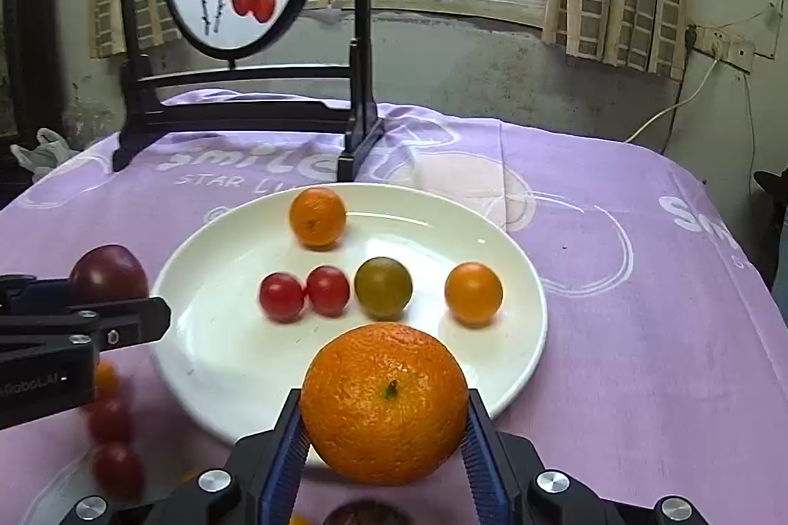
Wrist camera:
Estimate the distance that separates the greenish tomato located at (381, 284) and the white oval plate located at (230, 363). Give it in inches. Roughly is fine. approximately 4 in
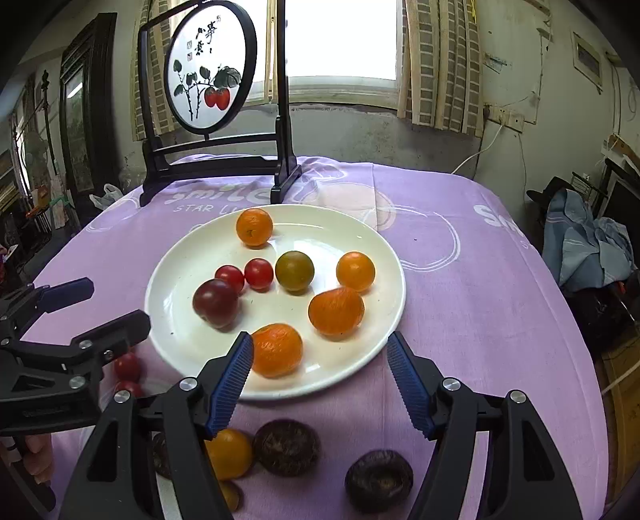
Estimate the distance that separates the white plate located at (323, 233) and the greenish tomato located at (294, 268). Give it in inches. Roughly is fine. approximately 4 in
